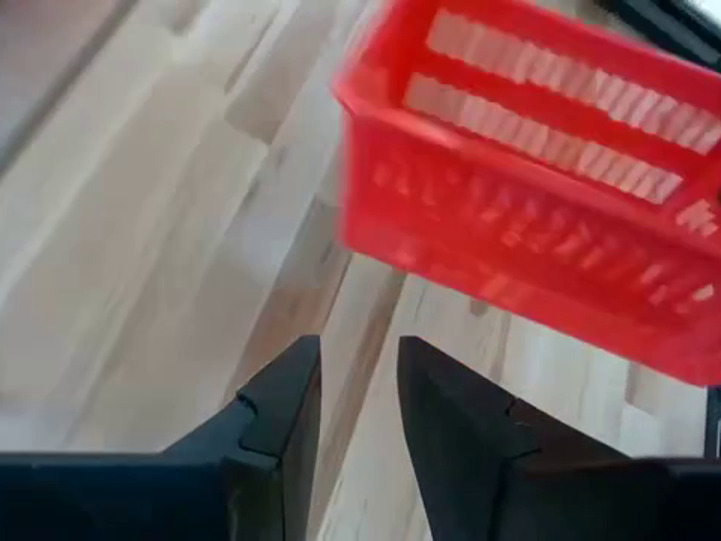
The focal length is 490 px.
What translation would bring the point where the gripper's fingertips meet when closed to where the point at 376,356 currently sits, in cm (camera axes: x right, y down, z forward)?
(0.9, 4.1, 23.4)

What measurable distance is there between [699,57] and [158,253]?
2.156ft

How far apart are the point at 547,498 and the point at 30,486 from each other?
0.048m

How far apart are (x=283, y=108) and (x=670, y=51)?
50.9 cm

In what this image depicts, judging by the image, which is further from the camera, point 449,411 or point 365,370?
point 365,370

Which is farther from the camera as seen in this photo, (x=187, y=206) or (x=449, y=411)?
(x=187, y=206)

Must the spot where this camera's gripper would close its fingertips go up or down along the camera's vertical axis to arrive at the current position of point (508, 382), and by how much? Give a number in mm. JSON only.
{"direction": "down", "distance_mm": 67}

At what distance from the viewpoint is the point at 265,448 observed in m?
0.059

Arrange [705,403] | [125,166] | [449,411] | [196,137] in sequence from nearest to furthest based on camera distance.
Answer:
[449,411] → [125,166] → [196,137] → [705,403]

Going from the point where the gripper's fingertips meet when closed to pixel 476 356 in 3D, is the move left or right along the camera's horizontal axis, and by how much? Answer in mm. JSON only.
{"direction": "right", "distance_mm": 86}

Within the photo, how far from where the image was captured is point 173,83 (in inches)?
13.20

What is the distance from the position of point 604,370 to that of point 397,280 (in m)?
0.205

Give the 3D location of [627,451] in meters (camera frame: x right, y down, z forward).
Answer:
(0.219, 0.149, 0.414)

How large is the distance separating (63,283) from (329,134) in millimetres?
216

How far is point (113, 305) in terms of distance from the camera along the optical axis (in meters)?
0.281

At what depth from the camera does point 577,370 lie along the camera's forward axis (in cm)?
41.6

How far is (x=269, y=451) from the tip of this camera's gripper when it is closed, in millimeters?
53

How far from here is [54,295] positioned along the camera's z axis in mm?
269

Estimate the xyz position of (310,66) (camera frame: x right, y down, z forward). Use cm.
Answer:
(-4.1, -16.3, 38.8)

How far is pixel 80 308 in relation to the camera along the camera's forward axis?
273 mm

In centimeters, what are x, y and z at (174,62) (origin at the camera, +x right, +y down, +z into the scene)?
(-13.4, -15.0, 34.0)

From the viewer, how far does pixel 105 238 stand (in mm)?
289

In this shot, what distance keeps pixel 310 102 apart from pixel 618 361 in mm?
342

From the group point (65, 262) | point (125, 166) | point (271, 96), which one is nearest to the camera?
point (65, 262)

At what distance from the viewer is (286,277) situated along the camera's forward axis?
331 millimetres

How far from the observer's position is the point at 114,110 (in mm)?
312

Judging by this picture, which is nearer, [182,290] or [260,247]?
[182,290]
